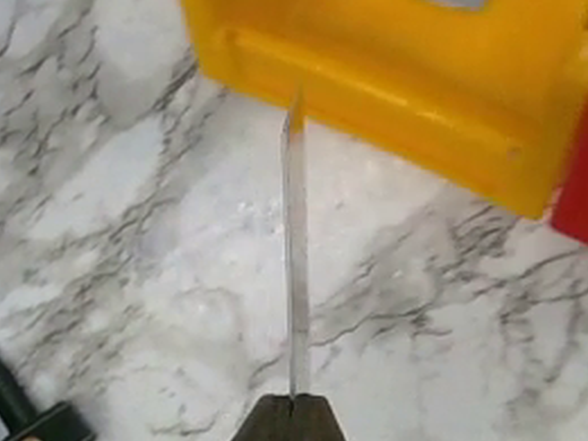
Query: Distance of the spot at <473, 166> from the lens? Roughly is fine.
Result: 26 centimeters
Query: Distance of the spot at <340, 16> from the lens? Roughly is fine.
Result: 30 centimeters
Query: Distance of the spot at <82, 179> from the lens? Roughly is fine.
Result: 35 centimeters
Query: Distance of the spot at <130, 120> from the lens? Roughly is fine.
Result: 34 centimeters
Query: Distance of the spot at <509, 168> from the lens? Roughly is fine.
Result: 25 centimeters
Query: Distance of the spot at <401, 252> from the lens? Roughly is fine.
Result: 31 centimeters
